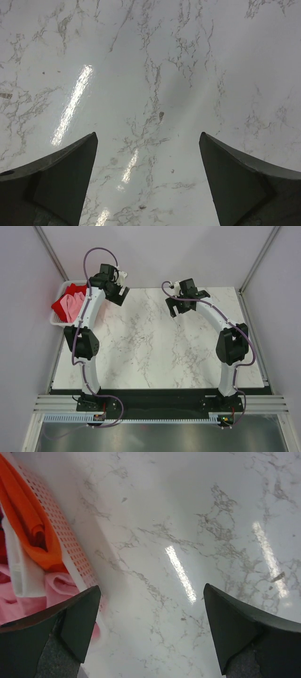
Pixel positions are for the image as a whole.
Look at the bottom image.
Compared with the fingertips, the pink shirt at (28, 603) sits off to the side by 17.3 cm left.
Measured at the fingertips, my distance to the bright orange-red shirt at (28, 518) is 16.0 cm.
